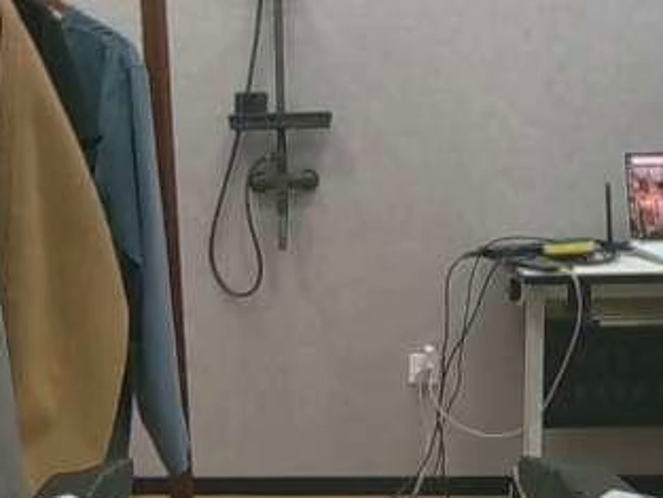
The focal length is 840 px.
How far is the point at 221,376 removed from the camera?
2421 mm

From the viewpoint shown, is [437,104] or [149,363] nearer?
[149,363]

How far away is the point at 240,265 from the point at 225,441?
1.735 feet

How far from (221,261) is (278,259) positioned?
164 mm

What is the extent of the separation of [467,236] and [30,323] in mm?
1642

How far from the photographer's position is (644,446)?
7.960 ft

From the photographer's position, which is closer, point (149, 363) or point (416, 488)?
point (149, 363)

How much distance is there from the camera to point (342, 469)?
2449 millimetres

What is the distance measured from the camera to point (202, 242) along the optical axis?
7.800ft

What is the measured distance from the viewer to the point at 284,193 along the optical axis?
7.476 ft

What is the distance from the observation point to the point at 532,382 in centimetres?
216.1

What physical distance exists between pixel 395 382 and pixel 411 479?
301mm

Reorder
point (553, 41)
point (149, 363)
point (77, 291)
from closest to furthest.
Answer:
point (77, 291) < point (149, 363) < point (553, 41)

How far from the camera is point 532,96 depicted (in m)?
2.323

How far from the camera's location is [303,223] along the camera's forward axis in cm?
236.9

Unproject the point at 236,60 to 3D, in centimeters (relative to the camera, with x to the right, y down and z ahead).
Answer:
(-26.6, -51.9, 232.0)

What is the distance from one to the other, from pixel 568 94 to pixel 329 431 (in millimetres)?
1160

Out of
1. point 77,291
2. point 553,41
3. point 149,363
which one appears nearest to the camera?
point 77,291

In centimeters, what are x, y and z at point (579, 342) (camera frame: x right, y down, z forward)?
(63.9, 24.3, 218.8)

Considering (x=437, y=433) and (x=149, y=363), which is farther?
(x=437, y=433)

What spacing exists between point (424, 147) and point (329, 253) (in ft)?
1.297

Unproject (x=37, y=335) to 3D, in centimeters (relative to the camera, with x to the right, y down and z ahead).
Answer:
(-32.3, 9.6, 89.5)

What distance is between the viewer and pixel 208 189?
2.360m
